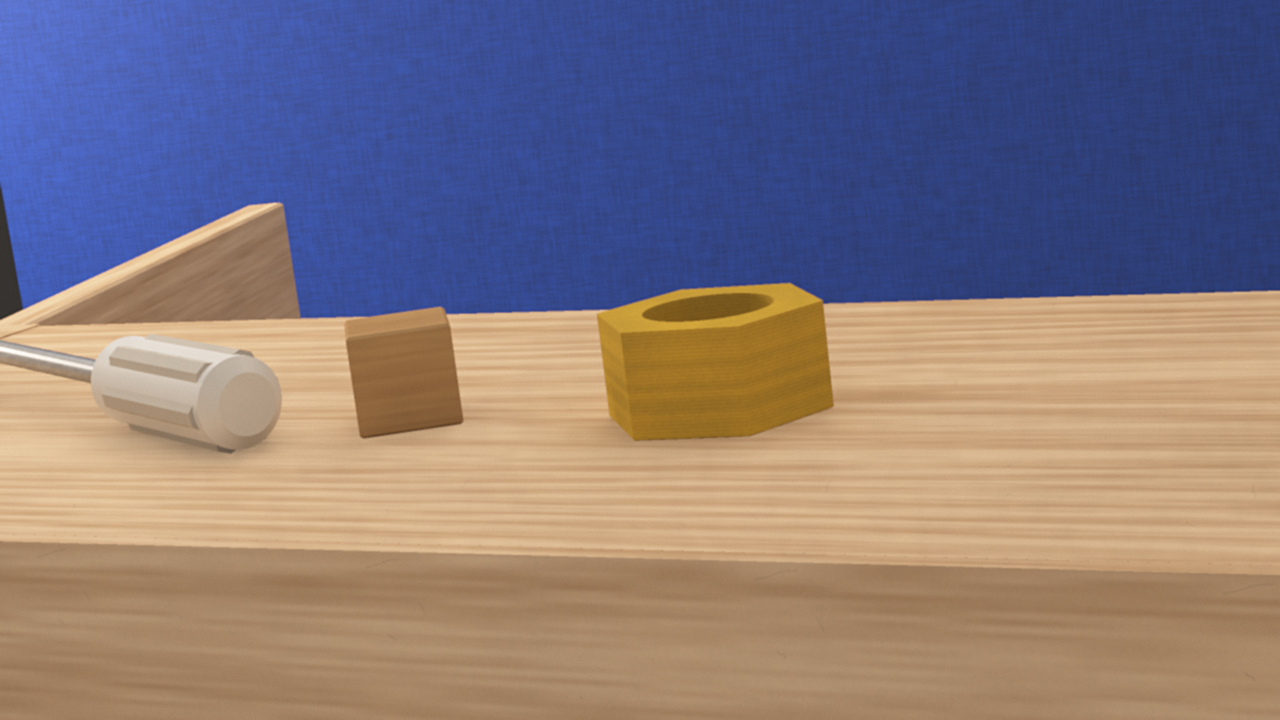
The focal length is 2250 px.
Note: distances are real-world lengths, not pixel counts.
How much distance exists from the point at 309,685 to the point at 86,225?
3.014 feet

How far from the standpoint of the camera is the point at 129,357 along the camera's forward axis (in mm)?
459

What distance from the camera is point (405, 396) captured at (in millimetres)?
440

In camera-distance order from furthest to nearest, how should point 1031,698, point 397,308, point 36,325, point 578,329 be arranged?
point 397,308 > point 36,325 > point 578,329 > point 1031,698

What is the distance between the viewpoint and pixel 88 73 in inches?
48.27

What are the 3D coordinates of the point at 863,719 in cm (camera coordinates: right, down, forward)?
(3.3, 5.3, 33.1)

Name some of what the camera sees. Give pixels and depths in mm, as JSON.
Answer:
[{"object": "screwdriver", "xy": [171, 388], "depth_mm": 443}]

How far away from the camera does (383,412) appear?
0.440 m

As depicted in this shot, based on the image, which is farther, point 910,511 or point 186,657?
point 186,657

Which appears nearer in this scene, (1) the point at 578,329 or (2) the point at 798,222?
(1) the point at 578,329

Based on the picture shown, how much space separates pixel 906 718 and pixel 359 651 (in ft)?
0.308

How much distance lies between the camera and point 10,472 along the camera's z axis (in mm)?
449

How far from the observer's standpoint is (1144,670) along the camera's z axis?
0.310m

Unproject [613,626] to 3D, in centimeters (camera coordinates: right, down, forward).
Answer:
(-0.4, 4.1, 34.6)

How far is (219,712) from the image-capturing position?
0.384 meters

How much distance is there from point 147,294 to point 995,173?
510mm

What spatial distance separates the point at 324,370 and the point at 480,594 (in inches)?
6.63

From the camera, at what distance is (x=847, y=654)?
329mm
